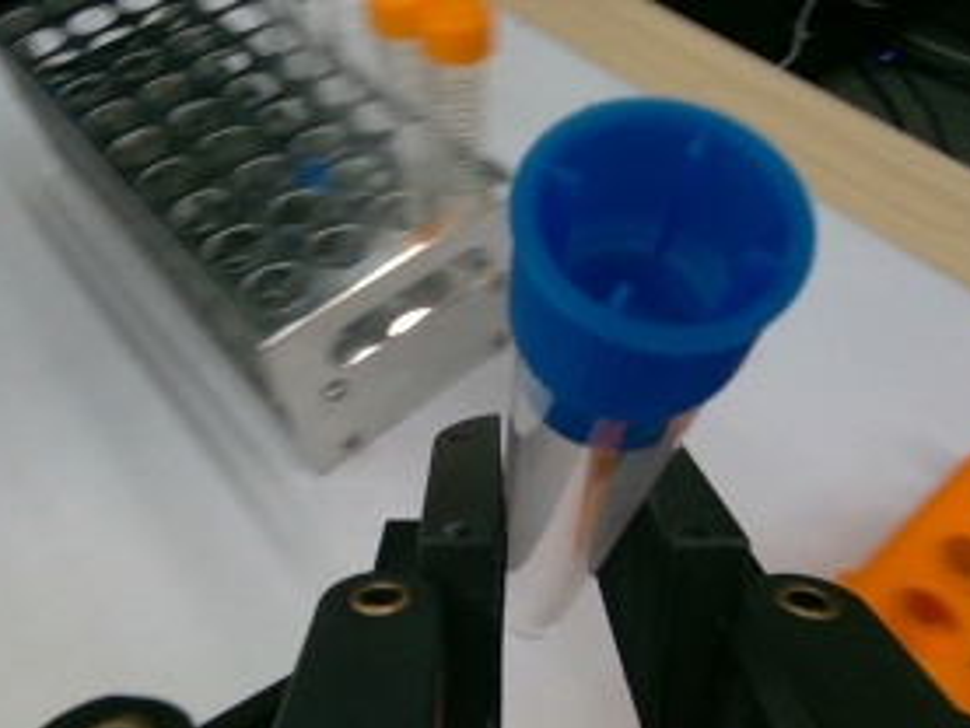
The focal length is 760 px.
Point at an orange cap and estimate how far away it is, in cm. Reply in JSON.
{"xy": [463, 50], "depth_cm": 20.6}
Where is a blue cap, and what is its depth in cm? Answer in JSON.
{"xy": [660, 211], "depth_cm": 5.1}
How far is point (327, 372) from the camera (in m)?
0.240
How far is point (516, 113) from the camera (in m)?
0.386
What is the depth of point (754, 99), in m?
0.415
